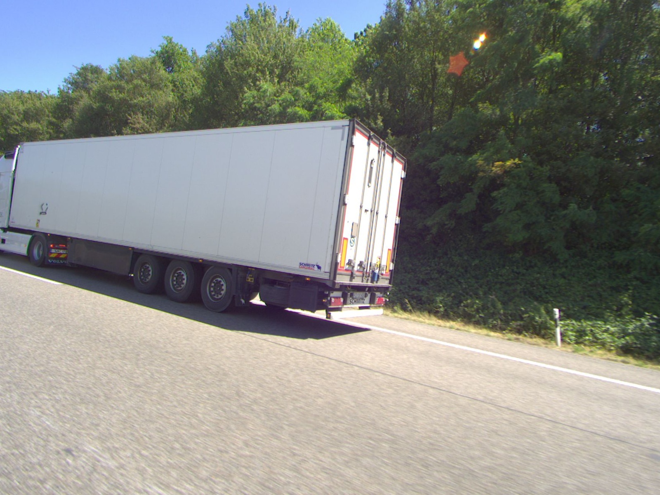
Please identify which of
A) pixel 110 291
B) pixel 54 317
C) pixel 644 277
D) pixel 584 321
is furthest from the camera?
pixel 644 277

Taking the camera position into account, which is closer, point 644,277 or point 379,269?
point 379,269

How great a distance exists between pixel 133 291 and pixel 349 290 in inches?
253

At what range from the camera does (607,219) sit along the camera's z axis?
49.5 ft

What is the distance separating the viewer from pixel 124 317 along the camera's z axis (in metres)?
7.35

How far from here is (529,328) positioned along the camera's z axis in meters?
12.4

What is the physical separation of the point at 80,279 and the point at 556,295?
15.3m

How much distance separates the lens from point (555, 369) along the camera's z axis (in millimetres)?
7581

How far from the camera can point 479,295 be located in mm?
14795

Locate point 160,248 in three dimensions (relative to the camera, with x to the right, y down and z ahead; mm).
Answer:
(-4142, 22, 10047)

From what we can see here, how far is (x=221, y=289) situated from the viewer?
9010 mm

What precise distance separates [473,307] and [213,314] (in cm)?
870

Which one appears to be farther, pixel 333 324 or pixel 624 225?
pixel 624 225

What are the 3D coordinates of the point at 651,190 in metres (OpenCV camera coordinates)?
(11.25, -1.90, 14.04)

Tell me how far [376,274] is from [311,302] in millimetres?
1444

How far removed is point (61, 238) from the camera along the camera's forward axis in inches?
508

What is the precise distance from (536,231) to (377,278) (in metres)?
10.4

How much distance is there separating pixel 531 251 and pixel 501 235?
1.37m

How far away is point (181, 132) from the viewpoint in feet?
32.6

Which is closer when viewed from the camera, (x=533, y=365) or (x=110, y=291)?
(x=533, y=365)

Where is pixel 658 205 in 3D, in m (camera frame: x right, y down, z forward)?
(10.99, -1.37, 13.44)

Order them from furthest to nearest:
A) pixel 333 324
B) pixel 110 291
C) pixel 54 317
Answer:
pixel 110 291 → pixel 333 324 → pixel 54 317

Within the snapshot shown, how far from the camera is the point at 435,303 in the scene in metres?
14.1
